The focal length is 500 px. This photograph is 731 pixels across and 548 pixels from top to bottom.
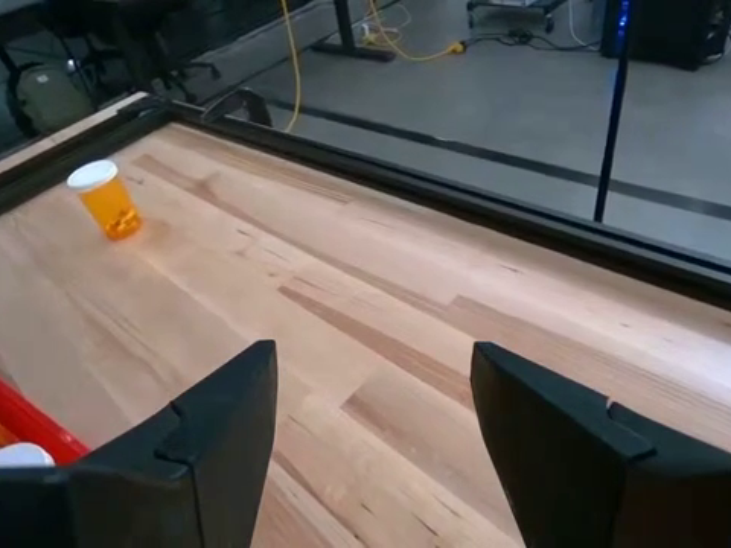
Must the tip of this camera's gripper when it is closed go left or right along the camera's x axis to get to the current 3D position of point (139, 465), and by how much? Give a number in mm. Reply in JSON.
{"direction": "left", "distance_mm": 30}

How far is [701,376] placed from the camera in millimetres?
271

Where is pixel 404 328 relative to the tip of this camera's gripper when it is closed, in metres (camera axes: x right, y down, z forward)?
(0.021, 0.017, 0.219)

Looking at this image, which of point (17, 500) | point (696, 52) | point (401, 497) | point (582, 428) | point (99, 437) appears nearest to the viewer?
point (17, 500)

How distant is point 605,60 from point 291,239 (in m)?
2.819

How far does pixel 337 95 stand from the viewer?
290.5 centimetres

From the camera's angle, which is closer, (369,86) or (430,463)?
(430,463)

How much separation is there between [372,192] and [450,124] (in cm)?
209.4

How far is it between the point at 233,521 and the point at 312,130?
2.670 meters

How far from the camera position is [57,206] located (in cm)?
54.8

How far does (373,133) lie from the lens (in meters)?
2.474

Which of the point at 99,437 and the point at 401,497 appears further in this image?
the point at 99,437

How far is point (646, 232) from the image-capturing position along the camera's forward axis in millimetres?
1638

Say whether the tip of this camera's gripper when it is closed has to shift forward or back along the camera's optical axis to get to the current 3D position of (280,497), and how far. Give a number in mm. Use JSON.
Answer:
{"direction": "forward", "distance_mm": 147}

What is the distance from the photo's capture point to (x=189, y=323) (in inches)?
14.42

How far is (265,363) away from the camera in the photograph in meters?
0.092

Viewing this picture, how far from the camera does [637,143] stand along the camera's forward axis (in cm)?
203.2

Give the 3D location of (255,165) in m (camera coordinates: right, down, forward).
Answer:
(-0.122, -0.119, 0.536)

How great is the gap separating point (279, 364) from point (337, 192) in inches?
7.81

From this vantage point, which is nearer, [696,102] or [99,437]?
[99,437]

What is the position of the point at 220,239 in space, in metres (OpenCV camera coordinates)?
(-0.132, -0.031, 0.440)

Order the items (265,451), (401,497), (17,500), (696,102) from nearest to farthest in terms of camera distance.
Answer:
(17,500) → (265,451) → (401,497) → (696,102)

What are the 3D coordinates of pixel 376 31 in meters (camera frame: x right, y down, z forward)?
(0.074, -1.685, 3.429)

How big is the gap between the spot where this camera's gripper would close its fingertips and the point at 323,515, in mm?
173

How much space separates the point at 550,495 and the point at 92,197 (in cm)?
47.0

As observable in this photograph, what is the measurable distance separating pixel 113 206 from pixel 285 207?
0.536 feet

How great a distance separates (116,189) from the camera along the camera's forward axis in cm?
45.0
